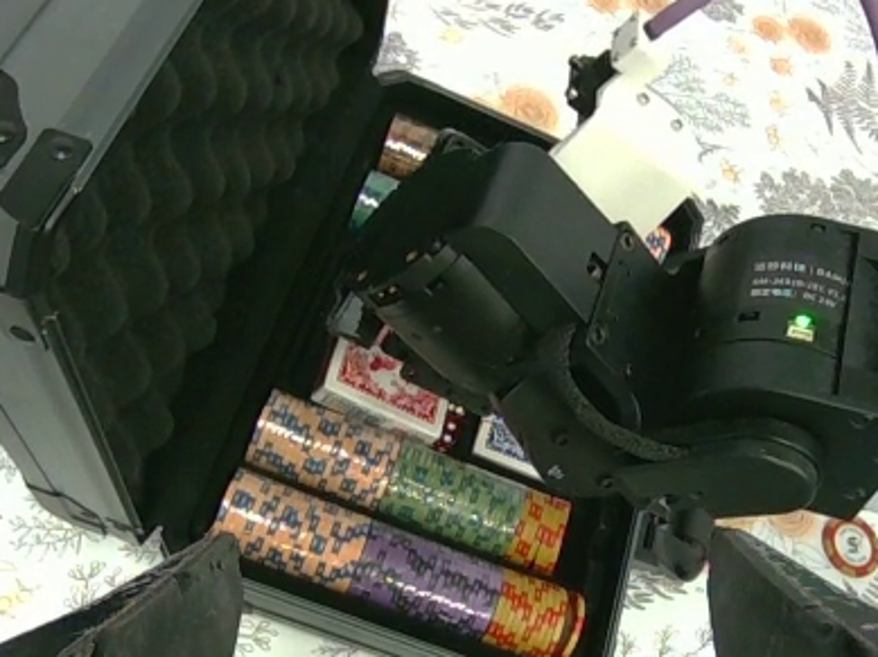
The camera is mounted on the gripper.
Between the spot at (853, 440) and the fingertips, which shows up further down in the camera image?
The fingertips are further down in the camera image.

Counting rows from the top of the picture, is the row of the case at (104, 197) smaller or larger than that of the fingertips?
The row number is smaller for the case at (104, 197).

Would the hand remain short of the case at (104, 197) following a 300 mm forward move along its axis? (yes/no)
no

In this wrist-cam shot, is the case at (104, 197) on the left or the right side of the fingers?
For alignment with the case at (104, 197), the direction of travel is left.

